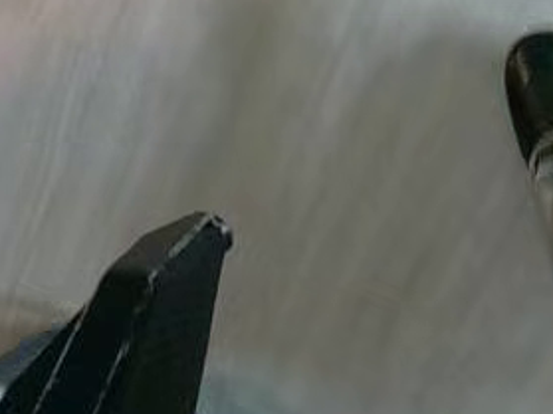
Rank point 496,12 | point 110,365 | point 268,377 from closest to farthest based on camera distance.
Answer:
point 110,365 → point 496,12 → point 268,377

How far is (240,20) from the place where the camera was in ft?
2.214

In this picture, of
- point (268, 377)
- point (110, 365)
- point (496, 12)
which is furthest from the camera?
point (268, 377)

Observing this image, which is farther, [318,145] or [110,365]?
[318,145]

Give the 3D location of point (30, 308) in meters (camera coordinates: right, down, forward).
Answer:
(-0.224, 0.091, 0.809)

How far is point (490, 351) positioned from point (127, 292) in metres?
0.628

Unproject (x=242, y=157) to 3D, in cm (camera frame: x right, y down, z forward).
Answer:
(-2.8, -4.3, 70.5)

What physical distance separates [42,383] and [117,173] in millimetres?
674

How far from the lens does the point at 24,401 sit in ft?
0.262

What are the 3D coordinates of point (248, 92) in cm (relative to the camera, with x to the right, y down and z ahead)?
(-2.3, -9.8, 68.8)

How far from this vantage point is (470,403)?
0.695m

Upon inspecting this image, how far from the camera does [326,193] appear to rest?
687 mm

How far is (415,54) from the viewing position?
2.077ft

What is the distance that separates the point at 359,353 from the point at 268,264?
109 millimetres

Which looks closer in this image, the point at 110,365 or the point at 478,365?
the point at 110,365

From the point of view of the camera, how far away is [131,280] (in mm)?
91

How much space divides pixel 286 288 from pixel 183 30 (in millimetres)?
238

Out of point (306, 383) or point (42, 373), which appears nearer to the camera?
point (42, 373)

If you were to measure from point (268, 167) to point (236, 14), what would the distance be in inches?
5.19

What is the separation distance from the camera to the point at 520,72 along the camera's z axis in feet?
1.849

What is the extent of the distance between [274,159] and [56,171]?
8.00 inches

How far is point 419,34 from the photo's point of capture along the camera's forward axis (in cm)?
62.8

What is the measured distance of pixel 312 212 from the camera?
0.693 m
